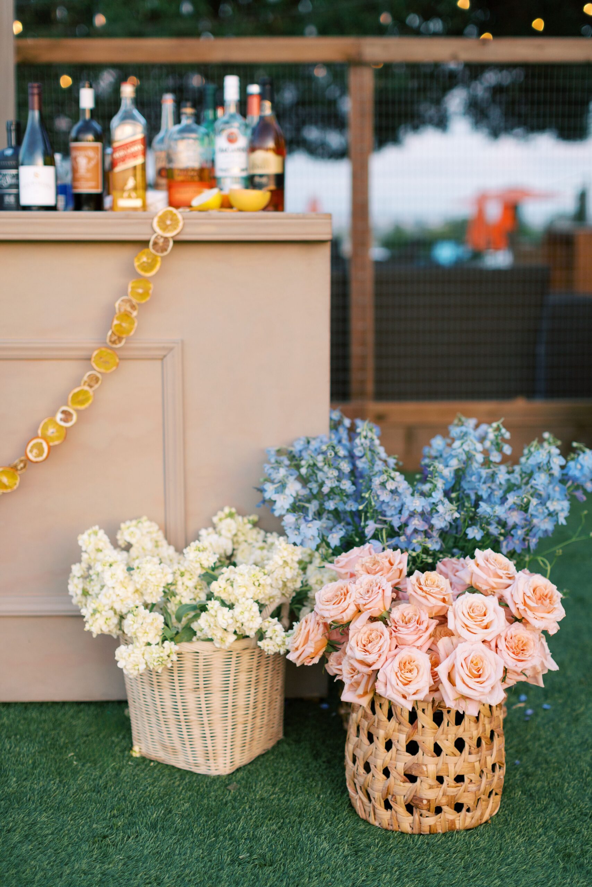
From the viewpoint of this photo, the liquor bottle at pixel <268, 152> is 2.64m away.
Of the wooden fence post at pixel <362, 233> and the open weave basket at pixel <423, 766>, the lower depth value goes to the open weave basket.
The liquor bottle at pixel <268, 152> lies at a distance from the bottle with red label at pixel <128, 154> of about 0.31m.
